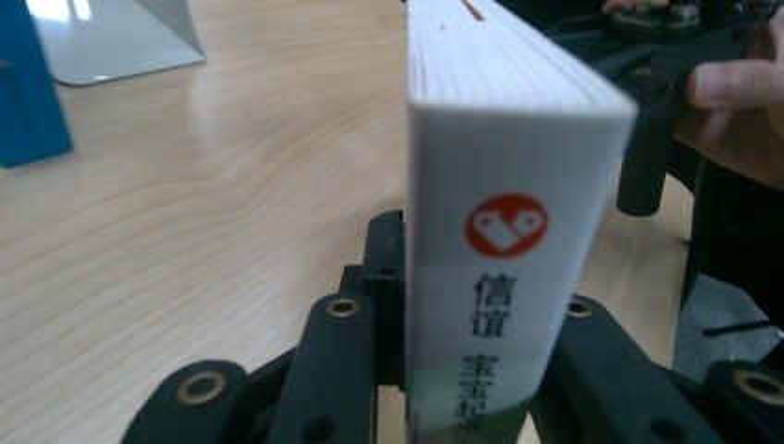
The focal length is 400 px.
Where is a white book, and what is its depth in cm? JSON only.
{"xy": [520, 121], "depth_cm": 3.8}
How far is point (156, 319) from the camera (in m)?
0.155
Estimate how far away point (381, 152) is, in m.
0.269
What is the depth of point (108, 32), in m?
0.254
